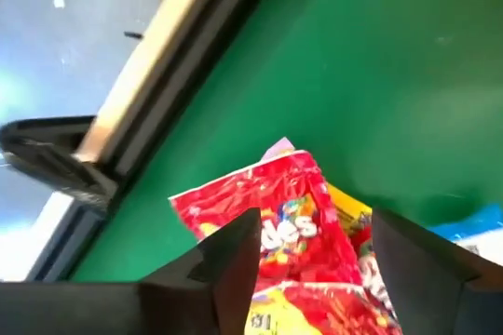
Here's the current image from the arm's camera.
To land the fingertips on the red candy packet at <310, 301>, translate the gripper 0 centimetres to the left, 6 centimetres down and 3 centimetres forward.
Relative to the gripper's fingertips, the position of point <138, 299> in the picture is lower.
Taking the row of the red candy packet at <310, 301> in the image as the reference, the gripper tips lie above it.
